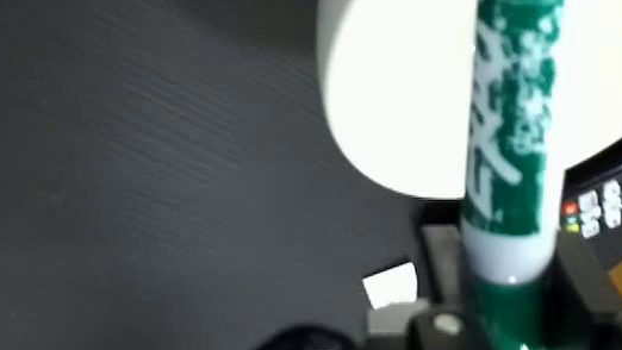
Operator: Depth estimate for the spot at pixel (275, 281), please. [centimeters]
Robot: It's 39 cm away.
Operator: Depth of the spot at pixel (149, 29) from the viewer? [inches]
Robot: It's roughly 10 in from the lens.
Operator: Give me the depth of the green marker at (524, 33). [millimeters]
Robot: 127 mm.
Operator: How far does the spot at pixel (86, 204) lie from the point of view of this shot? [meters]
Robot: The depth is 0.31 m.
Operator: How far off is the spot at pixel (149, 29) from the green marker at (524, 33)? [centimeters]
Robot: About 16 cm, straight-line.
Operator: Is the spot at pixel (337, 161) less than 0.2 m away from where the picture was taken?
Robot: no
